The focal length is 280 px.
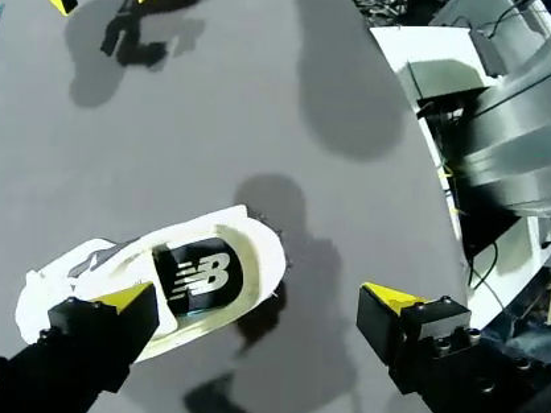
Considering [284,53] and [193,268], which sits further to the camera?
[284,53]

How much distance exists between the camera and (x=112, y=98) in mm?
262

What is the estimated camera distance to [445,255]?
0.294 meters

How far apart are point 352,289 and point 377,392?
0.486 ft

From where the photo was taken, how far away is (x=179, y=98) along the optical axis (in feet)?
0.892

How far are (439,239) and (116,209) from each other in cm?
36.3

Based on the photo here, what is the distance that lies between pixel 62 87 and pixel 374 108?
1.276 feet

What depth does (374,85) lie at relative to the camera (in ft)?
0.993

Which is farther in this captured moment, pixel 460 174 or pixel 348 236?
pixel 460 174

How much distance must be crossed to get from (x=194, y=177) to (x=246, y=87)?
0.112 metres

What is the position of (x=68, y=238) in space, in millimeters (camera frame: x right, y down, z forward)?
(-224, 39, 242)

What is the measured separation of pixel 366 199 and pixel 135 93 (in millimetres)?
281

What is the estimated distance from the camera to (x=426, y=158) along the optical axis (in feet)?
0.990

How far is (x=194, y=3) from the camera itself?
0.284 meters

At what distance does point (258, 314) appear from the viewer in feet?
0.863

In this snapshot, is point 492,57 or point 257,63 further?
point 492,57

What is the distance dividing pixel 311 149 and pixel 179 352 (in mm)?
254

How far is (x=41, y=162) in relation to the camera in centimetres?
24.2

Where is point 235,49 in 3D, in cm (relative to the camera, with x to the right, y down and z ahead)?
(-4.6, -18.1, 28.5)

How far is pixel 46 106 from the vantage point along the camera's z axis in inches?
9.75

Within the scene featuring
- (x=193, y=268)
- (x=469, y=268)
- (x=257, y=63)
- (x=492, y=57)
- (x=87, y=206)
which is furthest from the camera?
(x=492, y=57)

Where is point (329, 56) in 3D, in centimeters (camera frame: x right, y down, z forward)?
(6.7, -18.1, 29.9)

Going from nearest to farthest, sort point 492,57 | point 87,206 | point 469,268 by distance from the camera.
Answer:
point 87,206
point 469,268
point 492,57
